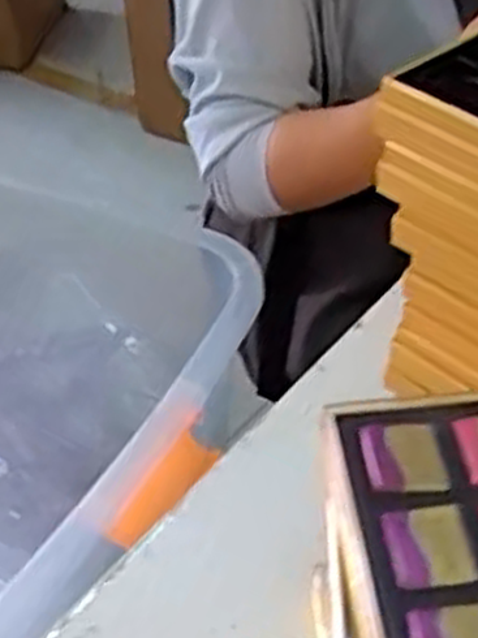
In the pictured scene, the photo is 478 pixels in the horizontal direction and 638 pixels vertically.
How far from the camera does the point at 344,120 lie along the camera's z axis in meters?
0.863

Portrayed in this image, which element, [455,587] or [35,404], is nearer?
[455,587]

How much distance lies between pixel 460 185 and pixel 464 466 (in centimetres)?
15.9

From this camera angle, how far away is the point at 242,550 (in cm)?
61.6

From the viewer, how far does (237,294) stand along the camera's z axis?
2.953 feet

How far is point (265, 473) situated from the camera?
2.164ft

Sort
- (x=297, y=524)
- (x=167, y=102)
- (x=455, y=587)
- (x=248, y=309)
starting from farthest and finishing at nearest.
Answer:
(x=167, y=102) > (x=248, y=309) > (x=297, y=524) > (x=455, y=587)

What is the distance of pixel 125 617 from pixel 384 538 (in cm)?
24.4

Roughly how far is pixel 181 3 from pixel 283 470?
0.480 metres

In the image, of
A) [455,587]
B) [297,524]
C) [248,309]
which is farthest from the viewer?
[248,309]

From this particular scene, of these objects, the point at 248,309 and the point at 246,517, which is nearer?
the point at 246,517

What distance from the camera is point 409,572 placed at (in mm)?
380

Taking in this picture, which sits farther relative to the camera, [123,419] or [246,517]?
[123,419]

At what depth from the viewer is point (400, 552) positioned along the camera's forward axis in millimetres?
386

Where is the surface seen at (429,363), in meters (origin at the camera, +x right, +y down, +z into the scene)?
(0.120, 0.028, 0.623)

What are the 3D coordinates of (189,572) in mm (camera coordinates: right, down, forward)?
(-31, 157, 605)

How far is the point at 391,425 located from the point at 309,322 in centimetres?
60.7

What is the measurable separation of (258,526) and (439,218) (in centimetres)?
22.8

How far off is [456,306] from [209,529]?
211 mm

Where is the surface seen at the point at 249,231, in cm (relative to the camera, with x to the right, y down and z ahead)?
(1.1, -8.8, 103.6)

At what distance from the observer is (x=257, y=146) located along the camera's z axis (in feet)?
2.986

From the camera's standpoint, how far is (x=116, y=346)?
95.2 cm

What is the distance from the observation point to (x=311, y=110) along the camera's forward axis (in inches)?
35.28
